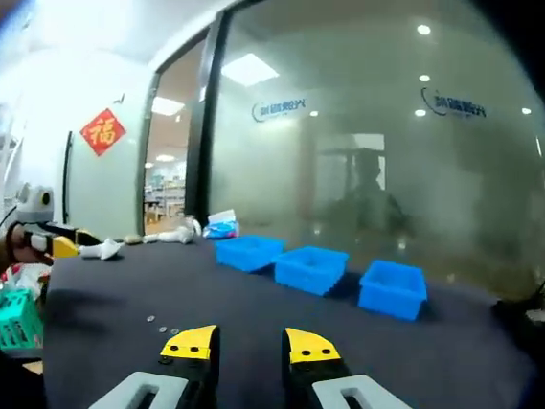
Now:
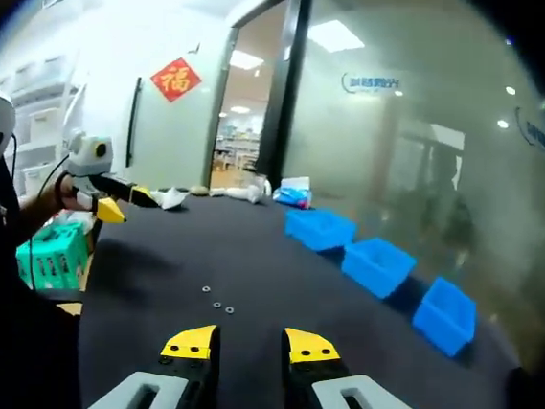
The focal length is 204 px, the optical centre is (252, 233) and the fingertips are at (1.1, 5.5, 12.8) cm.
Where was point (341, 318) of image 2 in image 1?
[288, 319]
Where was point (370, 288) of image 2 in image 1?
[307, 289]
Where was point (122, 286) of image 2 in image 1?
[75, 329]
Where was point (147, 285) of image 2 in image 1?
[98, 325]
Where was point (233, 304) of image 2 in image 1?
[177, 326]
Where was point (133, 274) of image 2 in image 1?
[84, 317]
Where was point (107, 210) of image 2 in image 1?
[62, 245]
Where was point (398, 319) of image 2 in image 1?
[343, 306]
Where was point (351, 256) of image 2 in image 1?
[283, 266]
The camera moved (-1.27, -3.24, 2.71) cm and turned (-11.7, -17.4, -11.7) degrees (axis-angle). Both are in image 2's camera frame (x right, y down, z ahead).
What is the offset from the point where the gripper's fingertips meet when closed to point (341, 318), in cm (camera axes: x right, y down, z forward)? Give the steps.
Same point in image 1: (288, 319)
Lens distortion: too large to triangulate
Depth: about 24.3 cm
Right of the camera: about 12.3 cm
Down from the camera: about 11.7 cm
From the fingertips = (right, down, depth) - fingertips = (12.3, 11.7, 24.3) - (1.1, 5.5, 12.8) = (11.2, 6.2, 11.5) cm
Would closing now pinch that exact spot? no
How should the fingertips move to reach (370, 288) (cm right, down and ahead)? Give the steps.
Same point in image 1: (307, 289)
Lens distortion: too large to triangulate
Depth: about 30.6 cm
Right of the camera: about 20.8 cm
Down from the camera: about 9.8 cm
From the fingertips = (right, down, depth) - fingertips = (20.8, 9.8, 30.6) - (1.1, 5.5, 12.8) = (19.7, 4.3, 17.8) cm
Would closing now pinch that exact spot? no
